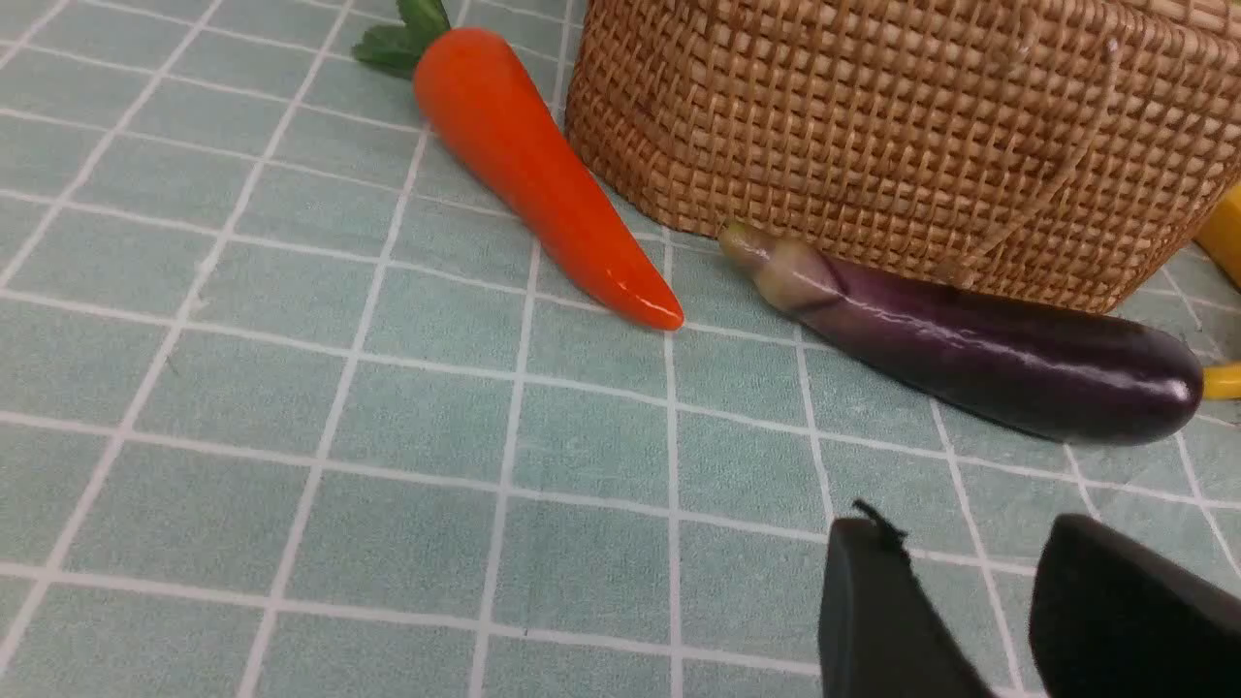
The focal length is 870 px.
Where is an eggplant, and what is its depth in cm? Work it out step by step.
Position in the image: (970, 354)
Opposite edges: (766, 300), (1198, 407)
Span in pixels = sqrt((1198 - 766)^2 + (407 - 300)^2) = 445 px
True span: about 15.3 cm
Depth = focal length * true span / span in pixels = 870 * 15.3 / 445 = 29.9 cm
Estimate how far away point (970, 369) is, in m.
0.296
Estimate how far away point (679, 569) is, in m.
0.245
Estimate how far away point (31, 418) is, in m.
0.228
